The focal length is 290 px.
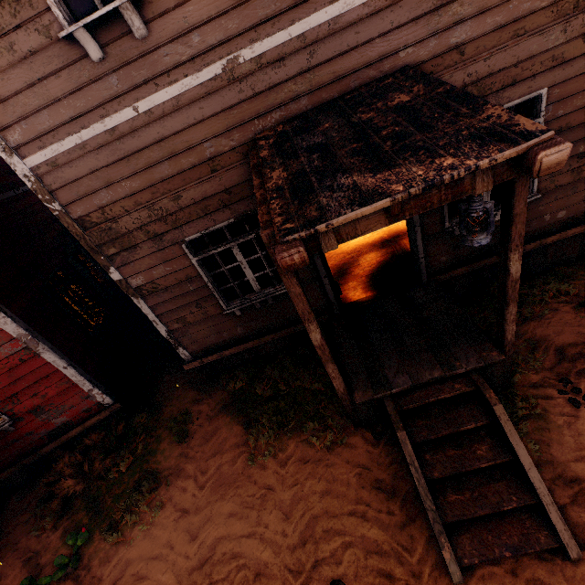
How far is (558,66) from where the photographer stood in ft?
12.1

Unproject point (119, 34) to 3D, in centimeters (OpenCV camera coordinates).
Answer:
(-187, -279, 316)

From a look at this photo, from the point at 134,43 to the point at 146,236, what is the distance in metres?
2.30

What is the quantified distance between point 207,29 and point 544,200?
5371 millimetres

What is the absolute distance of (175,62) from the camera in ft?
10.9

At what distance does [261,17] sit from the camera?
3.18 metres

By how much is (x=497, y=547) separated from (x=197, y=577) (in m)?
3.59

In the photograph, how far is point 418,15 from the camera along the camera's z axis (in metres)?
3.28

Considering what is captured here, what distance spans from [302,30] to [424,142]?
214cm

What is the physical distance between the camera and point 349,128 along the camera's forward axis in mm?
3006

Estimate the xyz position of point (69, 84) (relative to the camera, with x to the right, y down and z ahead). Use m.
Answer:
(-2.56, -2.39, 3.36)

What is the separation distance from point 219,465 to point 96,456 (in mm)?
2709

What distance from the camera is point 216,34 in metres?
3.23

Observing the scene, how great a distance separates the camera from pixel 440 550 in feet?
11.0

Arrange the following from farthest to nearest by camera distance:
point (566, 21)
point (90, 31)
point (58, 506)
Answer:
1. point (58, 506)
2. point (566, 21)
3. point (90, 31)

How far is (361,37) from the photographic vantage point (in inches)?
132

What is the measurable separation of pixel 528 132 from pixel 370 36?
2.35 meters

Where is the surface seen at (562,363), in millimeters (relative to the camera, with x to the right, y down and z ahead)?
(4022, 1055, 4355)

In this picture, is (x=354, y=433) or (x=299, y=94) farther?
(x=354, y=433)

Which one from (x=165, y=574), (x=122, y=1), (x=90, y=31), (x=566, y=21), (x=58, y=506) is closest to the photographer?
(x=122, y=1)

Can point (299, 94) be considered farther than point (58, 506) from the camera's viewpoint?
No

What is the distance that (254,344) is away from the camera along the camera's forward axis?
577 cm
